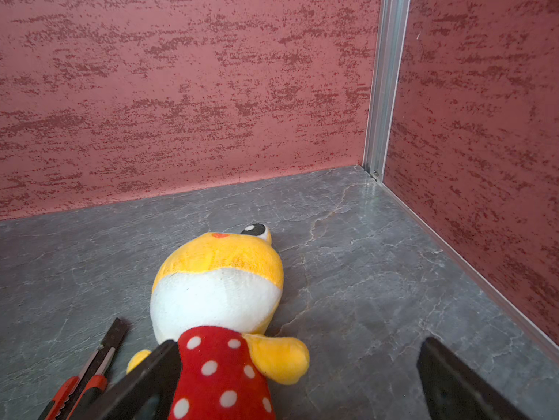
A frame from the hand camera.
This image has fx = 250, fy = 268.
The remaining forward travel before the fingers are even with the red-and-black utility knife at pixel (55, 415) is 4 cm.
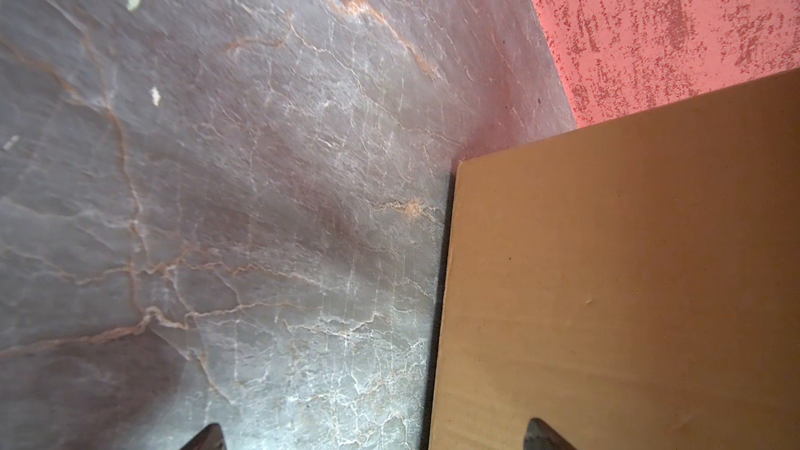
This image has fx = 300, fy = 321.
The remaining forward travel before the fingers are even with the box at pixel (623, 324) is 5 cm.
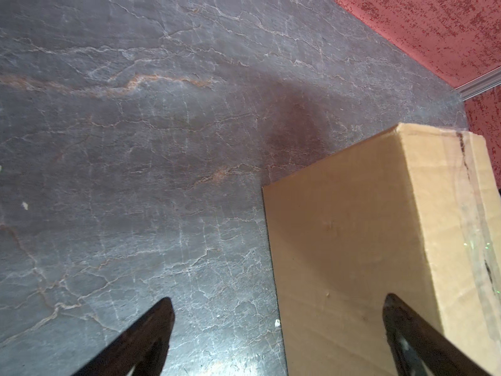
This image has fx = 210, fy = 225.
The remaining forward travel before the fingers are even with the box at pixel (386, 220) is 4 cm.
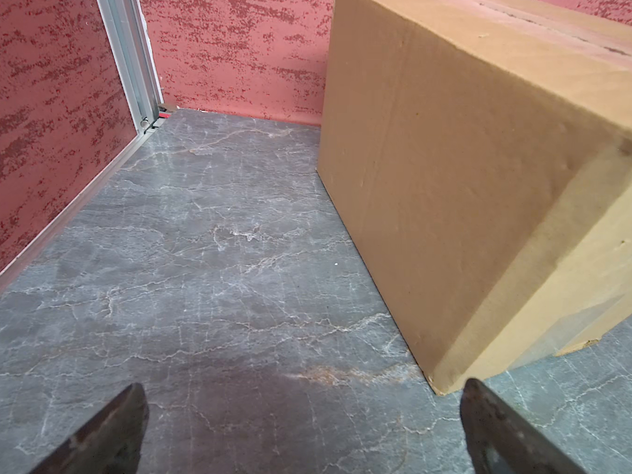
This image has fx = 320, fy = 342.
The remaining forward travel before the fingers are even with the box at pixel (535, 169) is 4 cm.
